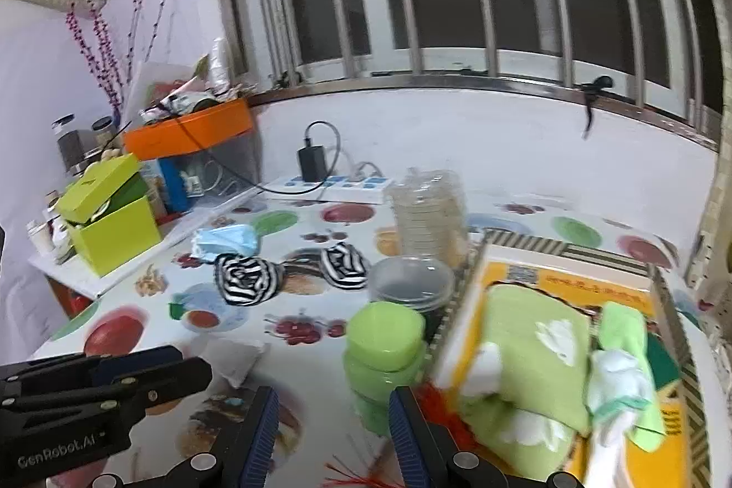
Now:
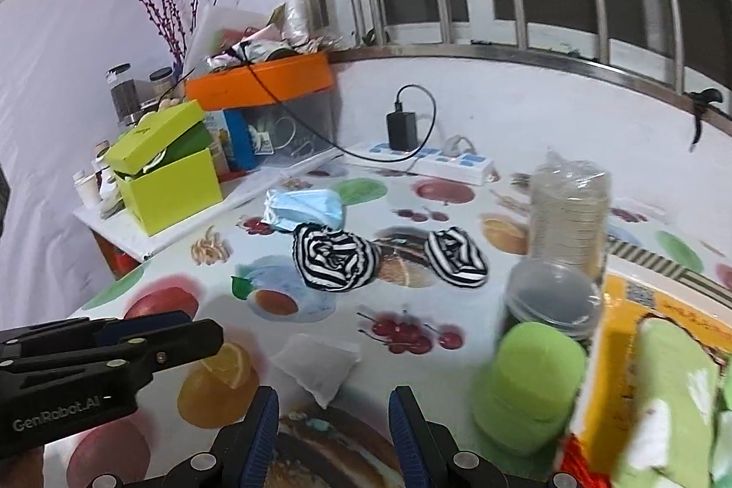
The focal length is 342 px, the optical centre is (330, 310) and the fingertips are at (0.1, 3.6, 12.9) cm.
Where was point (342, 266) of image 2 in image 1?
[253, 284]
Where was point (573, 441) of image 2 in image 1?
[432, 390]
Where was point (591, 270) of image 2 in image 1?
[450, 257]
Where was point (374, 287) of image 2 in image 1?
[279, 298]
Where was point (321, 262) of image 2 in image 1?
[236, 283]
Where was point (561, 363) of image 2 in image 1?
[393, 326]
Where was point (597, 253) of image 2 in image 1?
[455, 244]
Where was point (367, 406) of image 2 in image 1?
[269, 384]
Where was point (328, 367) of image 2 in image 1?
[240, 359]
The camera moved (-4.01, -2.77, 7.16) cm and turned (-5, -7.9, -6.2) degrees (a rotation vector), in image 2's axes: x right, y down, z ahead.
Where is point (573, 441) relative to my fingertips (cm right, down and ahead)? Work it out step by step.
Match in image 1: (432, 390)
Lens distortion: too large to triangulate
Depth ~ 13.2 cm
Right of the camera ~ 12.4 cm
Down from the camera ~ 6.7 cm
From the fingertips = (right, down, depth) - fingertips = (12.4, 6.7, 13.2) - (0.1, 3.6, 12.9) = (12.3, 3.1, 0.3) cm
Would closing now pinch that exact spot? no
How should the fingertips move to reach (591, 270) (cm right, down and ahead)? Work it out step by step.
Match in image 1: (450, 257)
Lens distortion: too large to triangulate
Depth ~ 19.8 cm
Right of the camera ~ 19.4 cm
Down from the camera ~ -3.0 cm
From the fingertips = (right, down, depth) - fingertips = (19.4, -3.0, 19.8) - (0.1, 3.6, 12.9) = (19.3, -6.6, 6.9) cm
Would closing now pinch that exact spot? no
